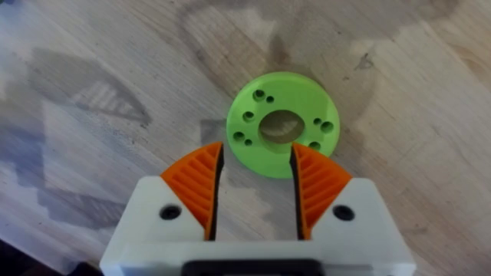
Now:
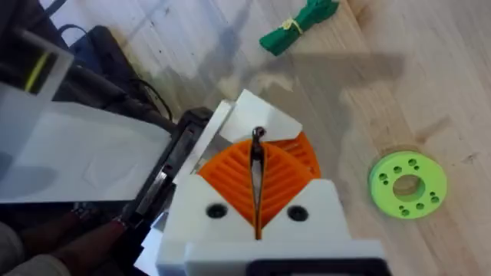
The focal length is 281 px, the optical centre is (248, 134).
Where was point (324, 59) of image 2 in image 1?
out of view
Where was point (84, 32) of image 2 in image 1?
out of view
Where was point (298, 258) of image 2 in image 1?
on the gripper
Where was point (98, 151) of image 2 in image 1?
out of view
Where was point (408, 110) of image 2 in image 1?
[241, 14]
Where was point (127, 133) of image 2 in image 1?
out of view
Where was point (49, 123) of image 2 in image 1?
out of view
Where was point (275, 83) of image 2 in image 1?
[38, 49]
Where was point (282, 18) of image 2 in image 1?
out of view
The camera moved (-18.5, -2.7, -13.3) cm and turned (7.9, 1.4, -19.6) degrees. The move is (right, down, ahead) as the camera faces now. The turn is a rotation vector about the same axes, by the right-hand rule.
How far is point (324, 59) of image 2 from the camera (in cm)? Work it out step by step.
Match in image 1: out of view, so can't triangulate
Estimated depth ≈ 35.3 cm
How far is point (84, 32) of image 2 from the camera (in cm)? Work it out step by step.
Match in image 1: out of view, so can't triangulate
Estimated depth ≈ 39.4 cm
